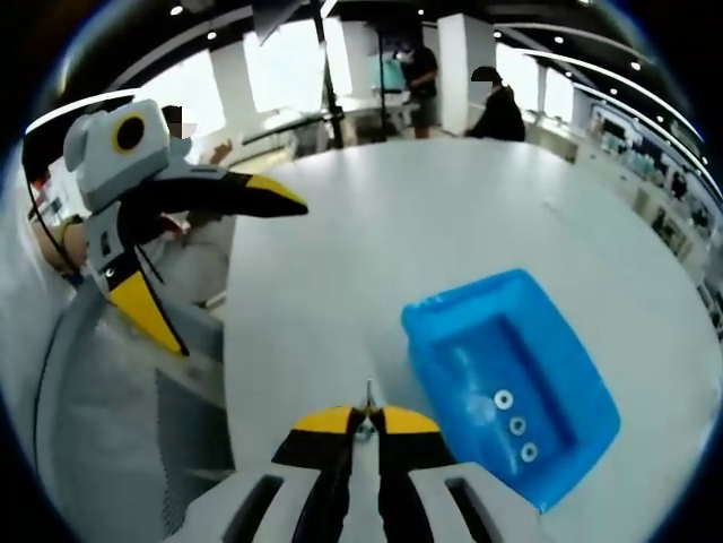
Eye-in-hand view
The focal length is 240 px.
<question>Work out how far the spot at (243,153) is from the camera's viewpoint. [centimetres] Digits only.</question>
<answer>313.8</answer>
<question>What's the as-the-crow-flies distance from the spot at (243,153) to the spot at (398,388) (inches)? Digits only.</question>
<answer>168.4</answer>
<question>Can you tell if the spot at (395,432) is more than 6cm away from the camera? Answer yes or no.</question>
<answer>yes</answer>
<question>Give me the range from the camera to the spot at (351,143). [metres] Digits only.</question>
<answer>2.386</answer>
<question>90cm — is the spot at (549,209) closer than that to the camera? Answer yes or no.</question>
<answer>yes</answer>
